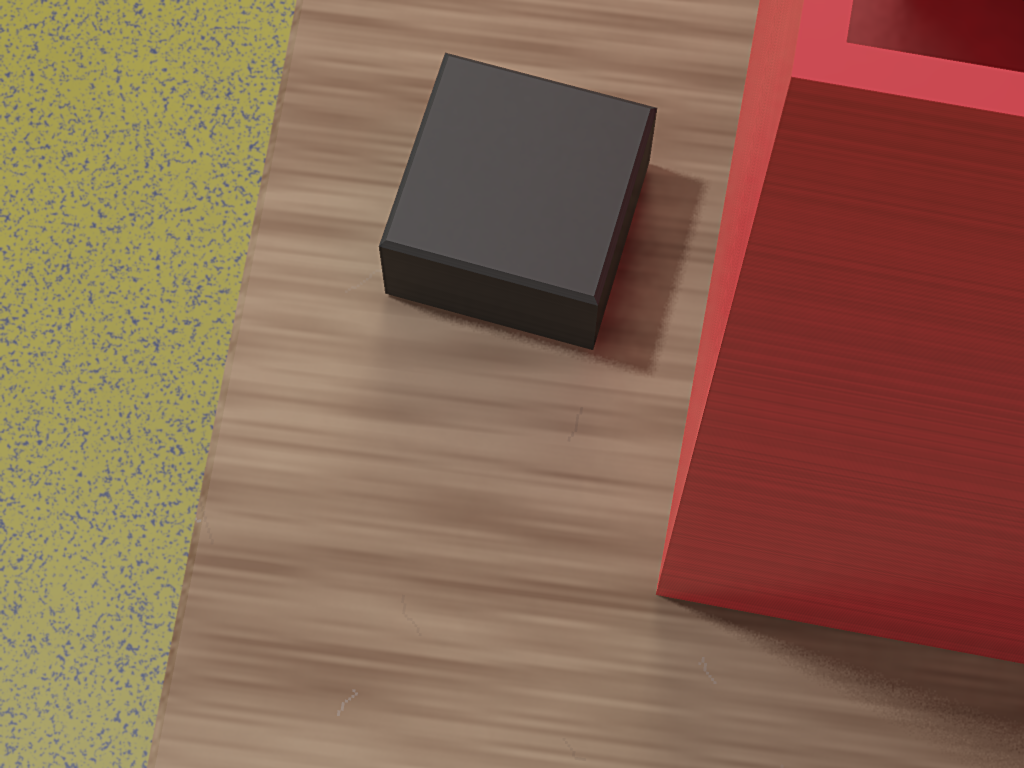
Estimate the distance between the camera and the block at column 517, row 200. ~0.436 m
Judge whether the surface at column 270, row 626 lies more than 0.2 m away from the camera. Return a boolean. True
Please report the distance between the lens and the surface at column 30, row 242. ~1.481 m
